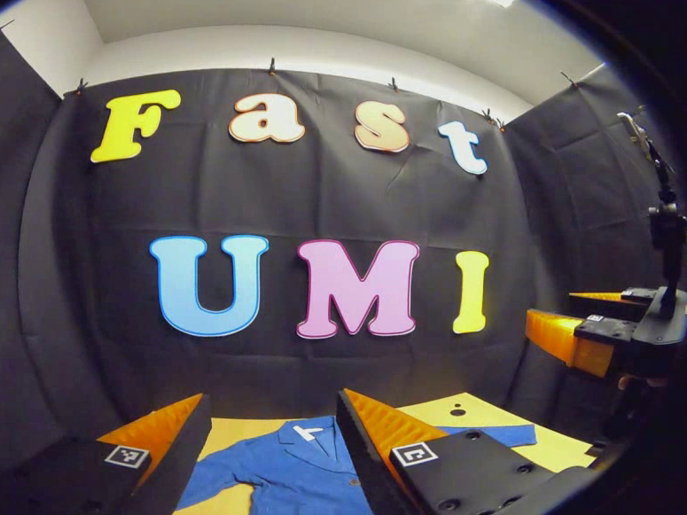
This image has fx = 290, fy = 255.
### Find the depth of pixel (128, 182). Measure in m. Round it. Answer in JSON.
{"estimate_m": 0.65}

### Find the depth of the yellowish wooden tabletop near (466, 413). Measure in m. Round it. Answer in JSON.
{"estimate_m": 0.73}

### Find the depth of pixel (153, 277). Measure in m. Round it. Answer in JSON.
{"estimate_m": 0.66}

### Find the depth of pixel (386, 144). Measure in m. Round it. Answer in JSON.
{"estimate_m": 0.86}

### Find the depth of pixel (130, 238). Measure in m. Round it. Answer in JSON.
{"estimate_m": 0.65}

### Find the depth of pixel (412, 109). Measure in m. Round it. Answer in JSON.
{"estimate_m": 0.89}

